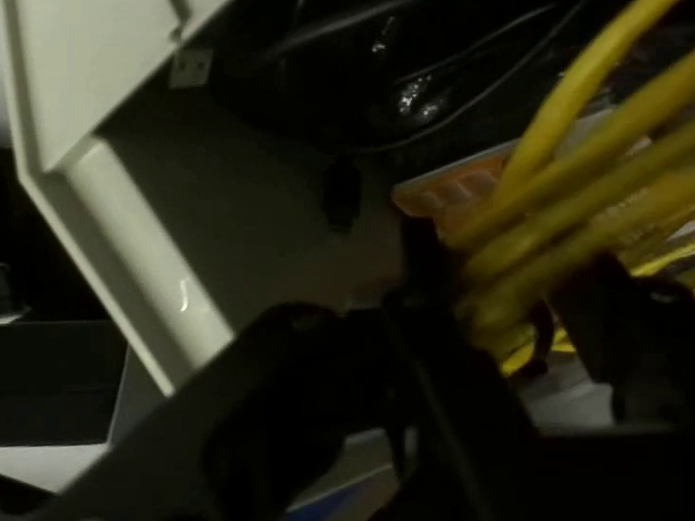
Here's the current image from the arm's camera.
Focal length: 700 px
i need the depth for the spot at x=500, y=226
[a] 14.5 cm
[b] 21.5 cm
[a]
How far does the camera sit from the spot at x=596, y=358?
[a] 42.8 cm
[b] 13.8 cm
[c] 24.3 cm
[b]
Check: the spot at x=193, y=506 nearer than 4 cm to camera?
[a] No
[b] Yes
[a]
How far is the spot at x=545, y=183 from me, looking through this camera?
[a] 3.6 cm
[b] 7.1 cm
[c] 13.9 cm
[c]
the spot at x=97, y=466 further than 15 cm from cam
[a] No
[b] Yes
[a]
